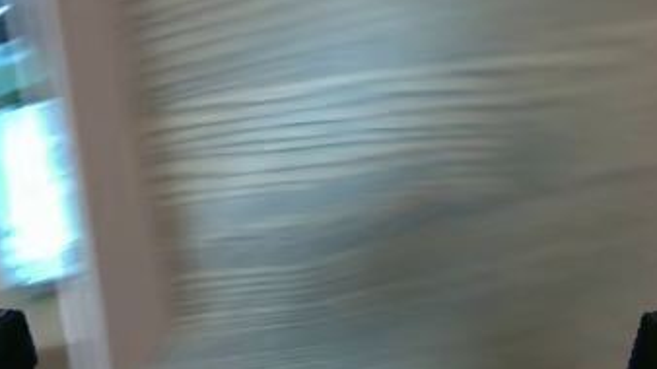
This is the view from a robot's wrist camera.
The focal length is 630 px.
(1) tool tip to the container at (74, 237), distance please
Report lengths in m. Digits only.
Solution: 0.163
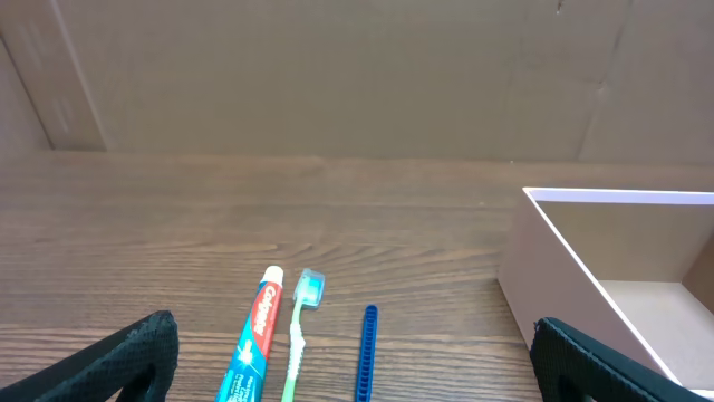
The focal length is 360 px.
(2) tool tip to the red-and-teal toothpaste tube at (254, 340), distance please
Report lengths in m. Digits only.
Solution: 0.207
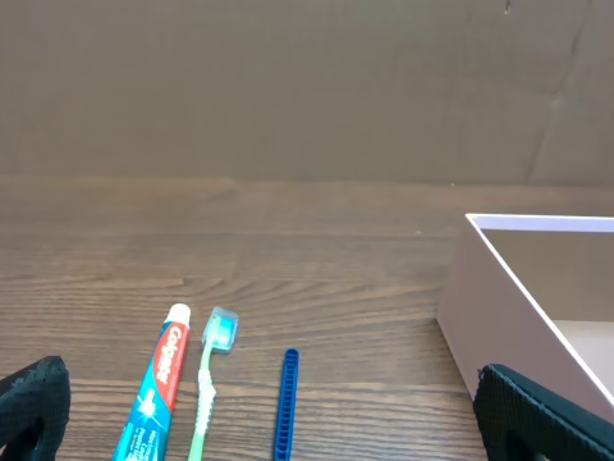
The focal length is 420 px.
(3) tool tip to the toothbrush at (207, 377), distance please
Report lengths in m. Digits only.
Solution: 0.217
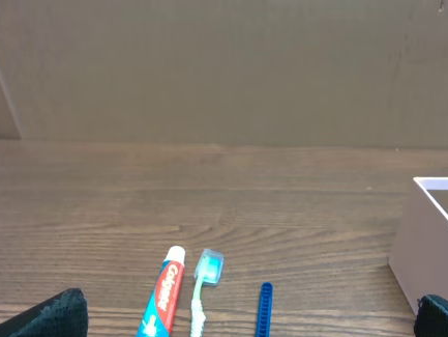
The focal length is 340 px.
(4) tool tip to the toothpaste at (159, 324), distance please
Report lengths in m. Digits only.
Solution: 0.201
